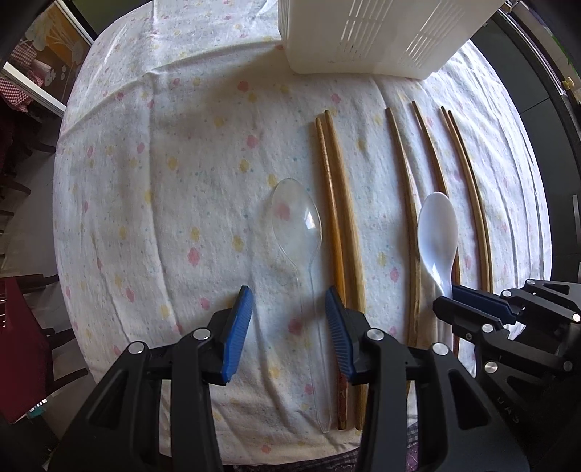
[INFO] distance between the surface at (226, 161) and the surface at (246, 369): 133 mm
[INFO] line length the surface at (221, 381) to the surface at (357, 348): 51 mm
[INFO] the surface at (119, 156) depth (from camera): 125 mm
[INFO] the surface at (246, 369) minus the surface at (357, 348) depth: 51 mm
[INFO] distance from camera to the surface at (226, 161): 128 mm
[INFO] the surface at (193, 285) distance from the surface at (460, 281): 191 mm
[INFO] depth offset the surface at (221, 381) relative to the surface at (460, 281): -70 mm
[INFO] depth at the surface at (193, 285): 125 mm
